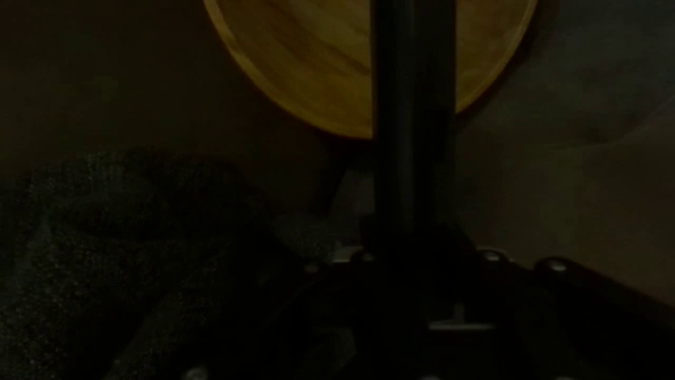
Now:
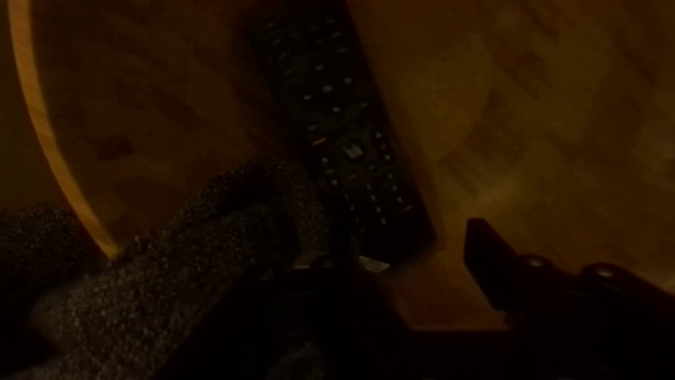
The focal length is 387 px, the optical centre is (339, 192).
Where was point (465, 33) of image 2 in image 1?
out of view
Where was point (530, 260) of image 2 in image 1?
on the gripper
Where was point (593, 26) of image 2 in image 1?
out of view
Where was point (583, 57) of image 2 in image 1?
out of view
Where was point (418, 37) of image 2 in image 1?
out of view
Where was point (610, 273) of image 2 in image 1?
on the gripper
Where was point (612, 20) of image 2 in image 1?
out of view
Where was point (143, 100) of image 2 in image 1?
out of view
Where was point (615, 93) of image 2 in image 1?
out of view
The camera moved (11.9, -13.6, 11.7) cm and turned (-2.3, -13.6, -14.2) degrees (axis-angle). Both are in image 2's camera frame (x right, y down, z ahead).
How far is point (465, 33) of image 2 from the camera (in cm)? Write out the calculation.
Same point in image 1: out of view, so can't triangulate
Depth by eye ≈ 22.8 cm
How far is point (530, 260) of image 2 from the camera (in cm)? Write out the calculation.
Same point in image 1: it moves with the camera, so can't triangulate
Depth by eye ≈ 12.5 cm
